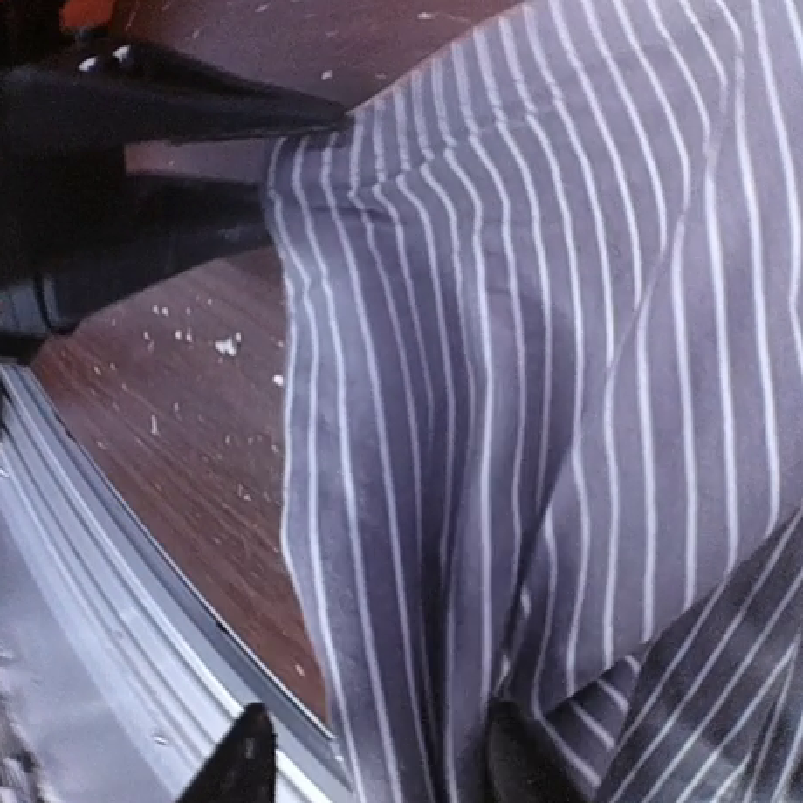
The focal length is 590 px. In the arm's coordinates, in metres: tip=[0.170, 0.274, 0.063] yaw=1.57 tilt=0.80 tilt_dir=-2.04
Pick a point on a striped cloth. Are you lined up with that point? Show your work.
Striped cloth: pixel (652, 180)
Going straight down, the gripper lands at: (376, 732)
Offset right in the picture ~ 0.030 m
Offset up in the picture ~ 0.098 m
Picture right, in the arm's axes = (cos(yaw), sin(yaw)) = (cos(1.57), sin(1.57)) = (0.001, 1.000)
Picture up, in the arm's axes = (-sin(yaw), cos(yaw)) = (-1.000, 0.001)
Move = offset right * picture right + offset up * picture up = 0.030 * (0.001, 1.000) + 0.098 * (-1.000, 0.001) = (-0.098, 0.030) m
Goal = tip + move = (0.170, 0.274) + (-0.098, 0.030) = (0.072, 0.304) m
Distance to move = sqrt((-0.098)**2 + 0.030**2) = 0.102 m
Lined up (within 0.02 m)? 0.102 >= 0.02, so no
